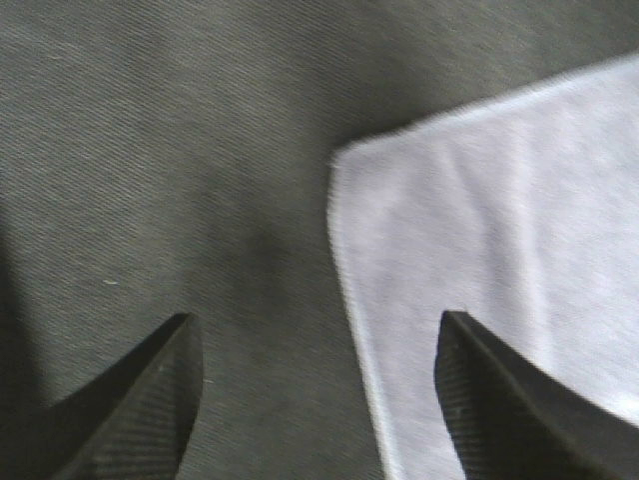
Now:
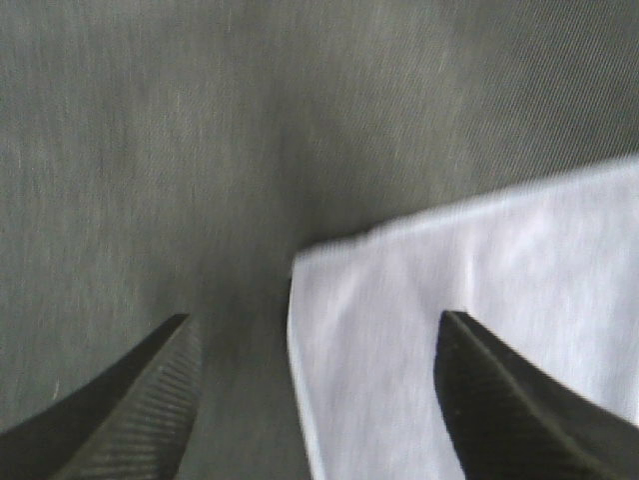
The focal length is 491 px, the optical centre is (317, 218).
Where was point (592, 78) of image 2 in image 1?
out of view
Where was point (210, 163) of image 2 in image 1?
[245, 51]
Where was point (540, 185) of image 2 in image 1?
[610, 64]
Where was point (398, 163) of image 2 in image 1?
[450, 44]
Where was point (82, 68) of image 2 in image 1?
out of view
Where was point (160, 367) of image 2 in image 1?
on the gripper
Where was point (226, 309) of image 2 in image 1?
[268, 204]
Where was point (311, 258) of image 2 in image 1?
[354, 151]
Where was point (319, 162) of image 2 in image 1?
[361, 46]
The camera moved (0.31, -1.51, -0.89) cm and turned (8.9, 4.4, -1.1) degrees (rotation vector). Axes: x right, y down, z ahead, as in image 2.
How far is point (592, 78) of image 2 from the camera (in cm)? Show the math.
In image 1: out of view, so can't triangulate
Estimated depth ≈ 28.2 cm
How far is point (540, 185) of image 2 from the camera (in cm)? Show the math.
In image 1: (610, 64)
Lens distortion: small
Corrected for the turn = (610, 64) rotated by (-8.9, -4.4, 1.1) degrees = (554, 154)
Parallax in y = 154 - 185 = -31 px
Pixels from centre = 154 - 218 = -64 px
Depth = (focal length × move down - pixels from centre × move ahead) / parallax = (491 × (-1.51) - (-64) × (-0.89)) / (-31) = (-741.41 - 56.96) / (-31) = -798.37 / (-31) = 25.8 cm
